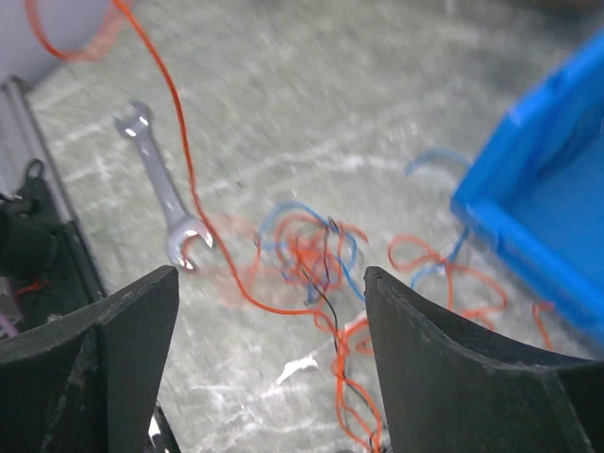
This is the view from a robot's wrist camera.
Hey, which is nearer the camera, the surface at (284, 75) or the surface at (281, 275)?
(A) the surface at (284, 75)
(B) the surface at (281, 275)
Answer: B
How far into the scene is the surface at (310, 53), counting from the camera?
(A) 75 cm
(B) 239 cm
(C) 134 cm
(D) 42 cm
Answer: D
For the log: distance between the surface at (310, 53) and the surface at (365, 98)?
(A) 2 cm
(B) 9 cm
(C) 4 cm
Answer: B
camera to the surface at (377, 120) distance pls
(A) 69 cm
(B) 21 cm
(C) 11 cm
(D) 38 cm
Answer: D
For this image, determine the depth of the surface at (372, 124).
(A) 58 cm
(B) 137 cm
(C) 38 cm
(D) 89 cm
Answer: C
